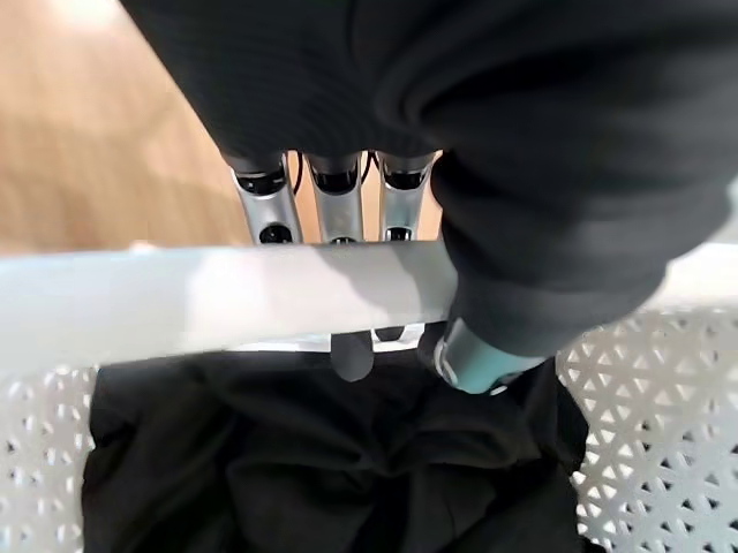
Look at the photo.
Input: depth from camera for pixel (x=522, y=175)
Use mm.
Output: 47 mm
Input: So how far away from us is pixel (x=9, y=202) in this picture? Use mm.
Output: 172 mm
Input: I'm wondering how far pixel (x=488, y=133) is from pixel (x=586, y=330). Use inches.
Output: 1.8 in
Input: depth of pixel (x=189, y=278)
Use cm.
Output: 8.2 cm
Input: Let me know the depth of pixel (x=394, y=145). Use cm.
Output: 7.6 cm
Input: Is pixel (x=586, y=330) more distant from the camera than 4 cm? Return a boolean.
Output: True
